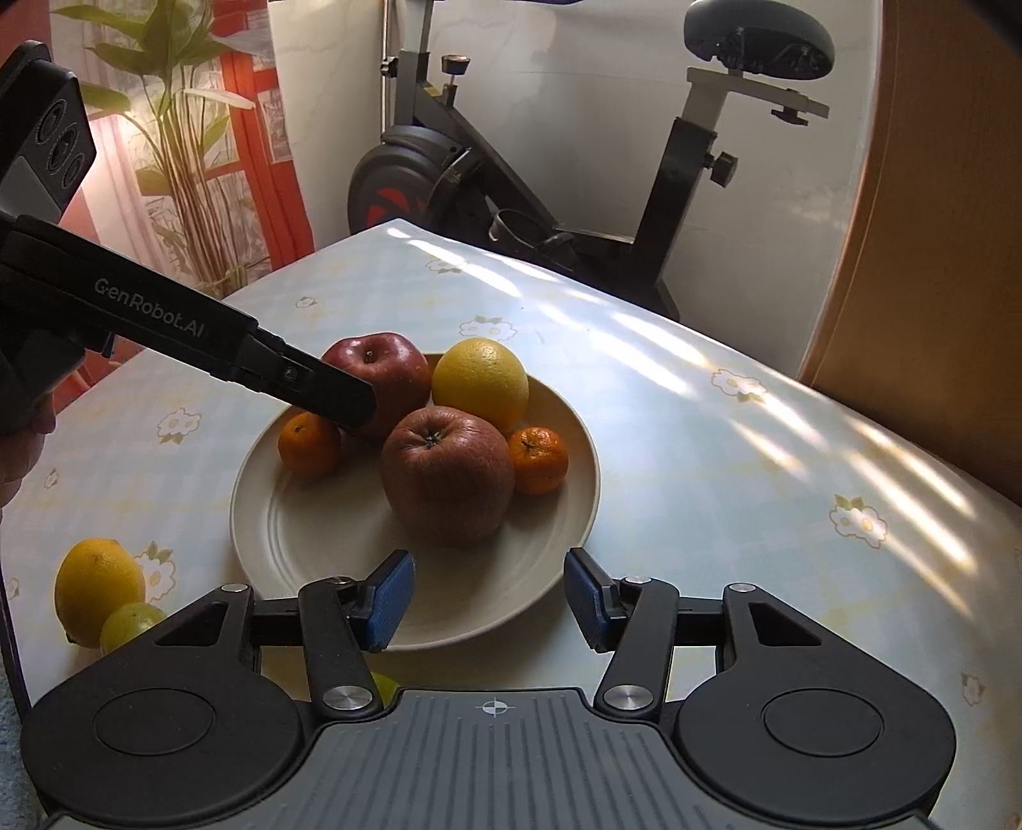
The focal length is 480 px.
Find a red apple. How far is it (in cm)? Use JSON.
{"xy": [445, 462], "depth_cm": 20.1}
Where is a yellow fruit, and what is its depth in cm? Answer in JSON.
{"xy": [480, 378], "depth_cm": 25.3}
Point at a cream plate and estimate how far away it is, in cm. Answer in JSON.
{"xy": [296, 531], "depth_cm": 24.5}
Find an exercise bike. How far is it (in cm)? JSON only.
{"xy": [434, 174], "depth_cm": 85.1}
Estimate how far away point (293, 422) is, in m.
0.260
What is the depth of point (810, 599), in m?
0.200
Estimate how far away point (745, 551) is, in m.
0.225
